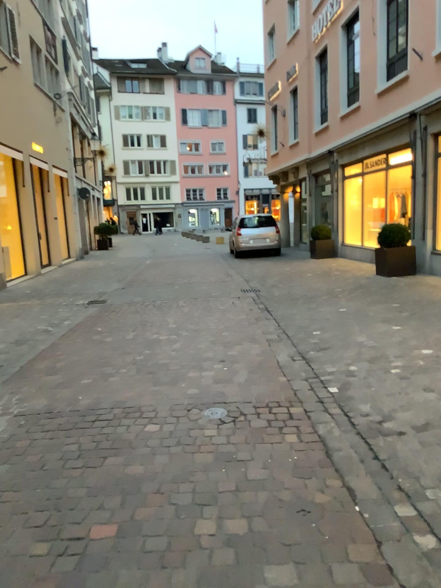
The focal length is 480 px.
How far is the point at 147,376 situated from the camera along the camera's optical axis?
4.21 meters

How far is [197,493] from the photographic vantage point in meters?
2.36

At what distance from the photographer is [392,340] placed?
488 centimetres

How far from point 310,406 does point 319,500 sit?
3.88ft

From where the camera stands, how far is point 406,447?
8.89ft

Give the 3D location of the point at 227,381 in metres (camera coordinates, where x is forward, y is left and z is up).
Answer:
(4.03, -0.07, -0.78)

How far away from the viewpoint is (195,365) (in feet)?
14.7

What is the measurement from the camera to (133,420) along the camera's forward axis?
129 inches

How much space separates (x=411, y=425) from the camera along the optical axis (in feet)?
9.81

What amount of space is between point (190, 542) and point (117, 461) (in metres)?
0.85

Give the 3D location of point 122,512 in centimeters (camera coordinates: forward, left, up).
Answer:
(223, 45, -104)

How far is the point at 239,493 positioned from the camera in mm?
2350

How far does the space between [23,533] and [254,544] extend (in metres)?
1.01

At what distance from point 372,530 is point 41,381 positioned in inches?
122

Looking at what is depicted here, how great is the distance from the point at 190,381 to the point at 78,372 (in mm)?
1097

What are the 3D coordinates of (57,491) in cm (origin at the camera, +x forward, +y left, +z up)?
(244, 82, -103)

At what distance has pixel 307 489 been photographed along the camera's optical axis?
2369 millimetres
